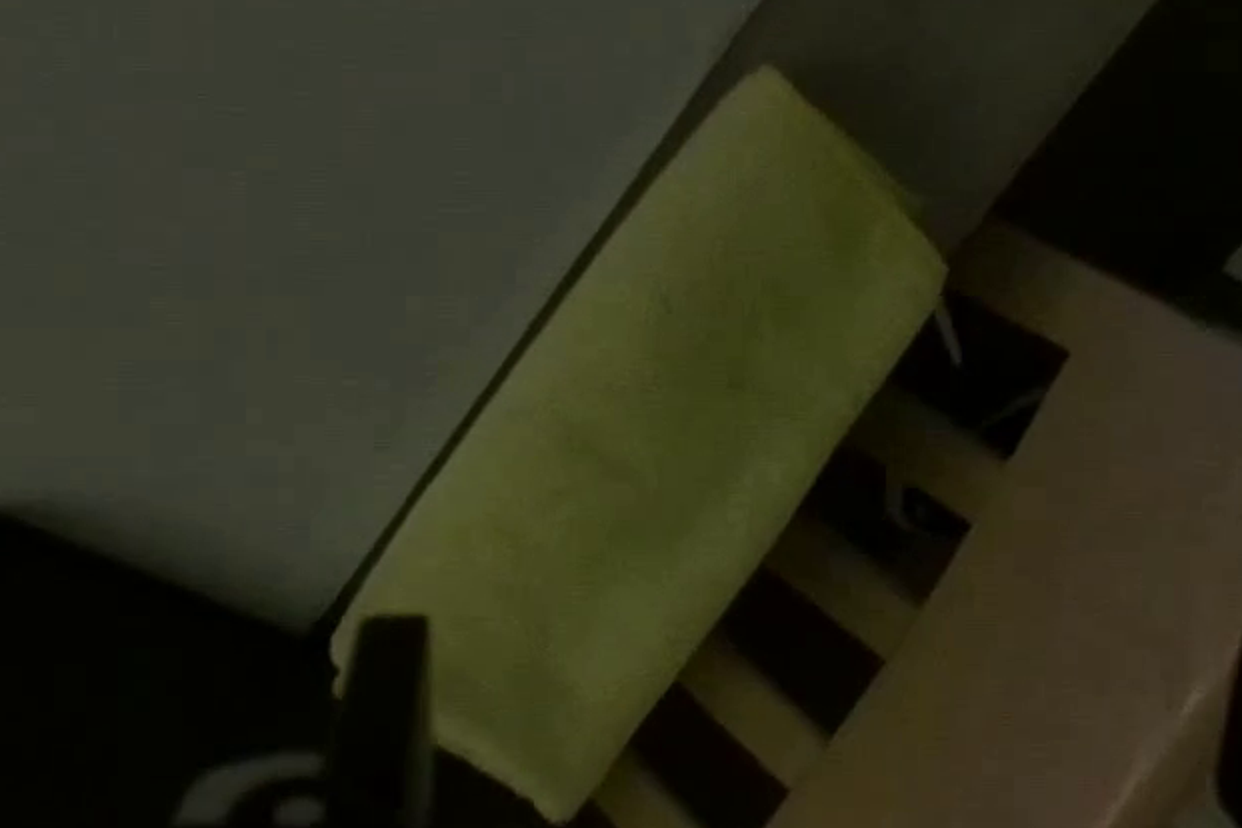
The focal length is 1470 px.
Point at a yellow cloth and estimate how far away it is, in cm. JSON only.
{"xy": [607, 507], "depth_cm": 41.8}
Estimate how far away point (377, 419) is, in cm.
40.5
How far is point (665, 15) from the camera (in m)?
0.377
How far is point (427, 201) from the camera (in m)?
0.376
